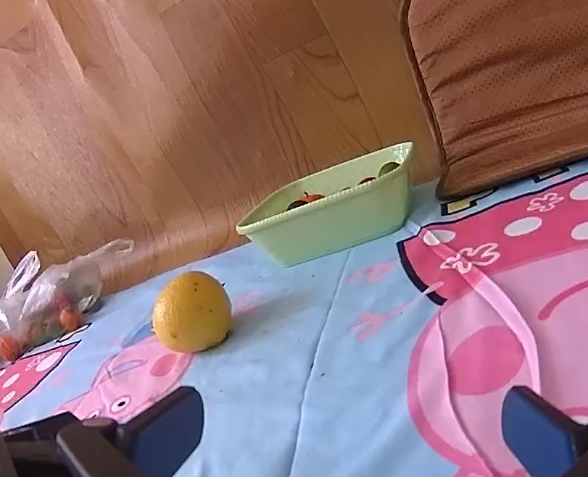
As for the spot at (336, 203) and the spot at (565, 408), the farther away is the spot at (336, 203).
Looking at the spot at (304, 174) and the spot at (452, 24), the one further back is the spot at (304, 174).
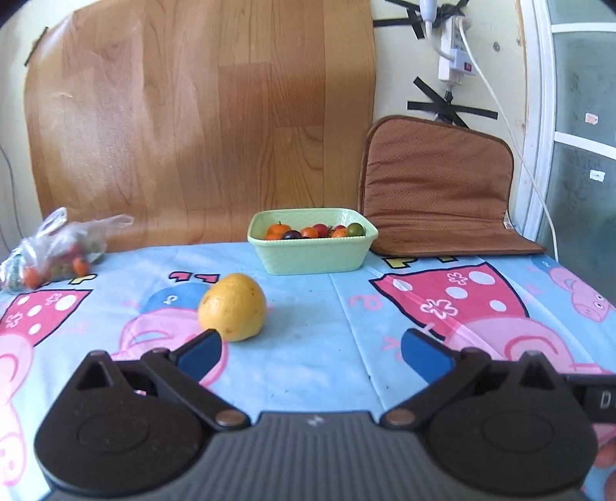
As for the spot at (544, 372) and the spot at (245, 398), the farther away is the spot at (245, 398).
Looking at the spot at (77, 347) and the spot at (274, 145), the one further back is the spot at (274, 145).
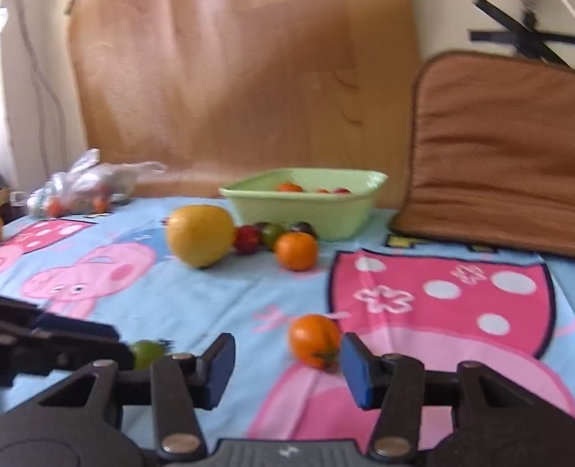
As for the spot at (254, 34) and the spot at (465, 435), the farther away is the spot at (254, 34).
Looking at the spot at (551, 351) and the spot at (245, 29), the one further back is the spot at (245, 29).
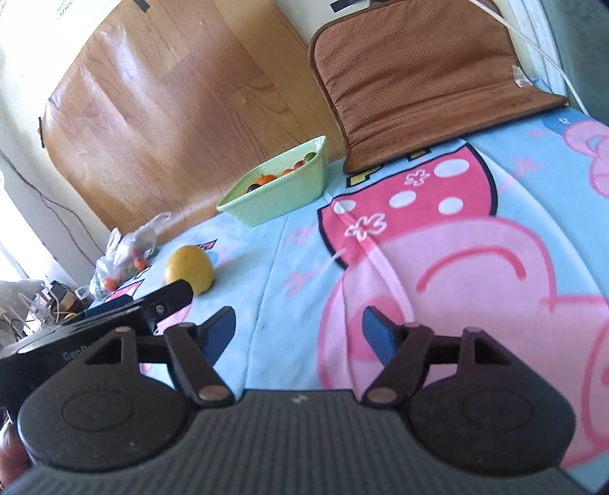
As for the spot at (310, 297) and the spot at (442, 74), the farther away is the spot at (442, 74).
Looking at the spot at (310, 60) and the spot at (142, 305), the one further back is the spot at (310, 60).
